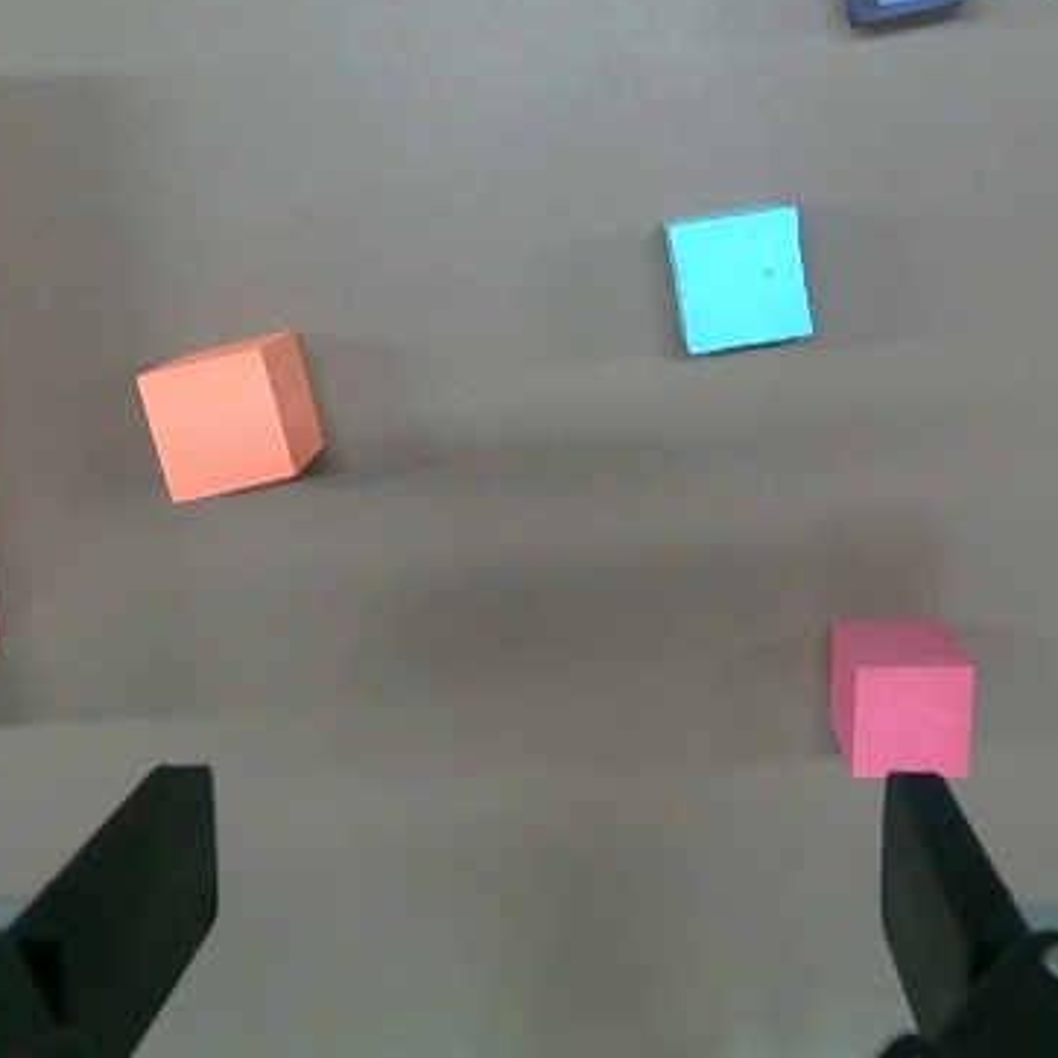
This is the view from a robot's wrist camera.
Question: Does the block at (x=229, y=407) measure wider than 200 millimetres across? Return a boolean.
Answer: false

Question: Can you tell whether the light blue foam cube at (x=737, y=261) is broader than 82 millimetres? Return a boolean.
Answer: false

